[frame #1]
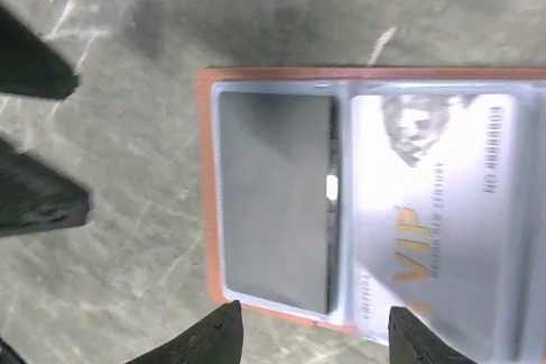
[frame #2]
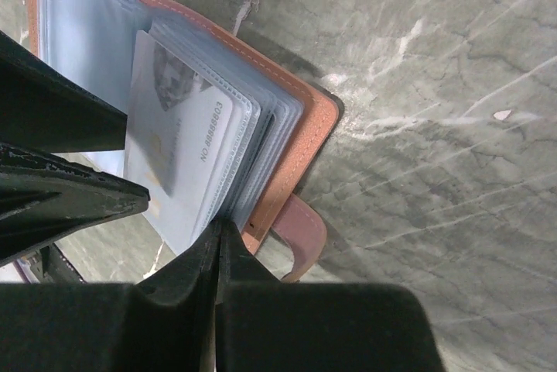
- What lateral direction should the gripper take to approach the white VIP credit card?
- left
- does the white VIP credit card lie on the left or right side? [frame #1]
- right
